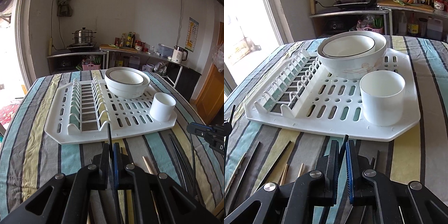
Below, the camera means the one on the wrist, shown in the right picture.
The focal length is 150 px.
Q1. Where along the depth axis is the cup at pixel (382, 100), counting from the camera?
A1. I'd estimate 187 millimeters.

Q2. The cup at pixel (382, 100) — how long is it?
A2. 90 millimeters.

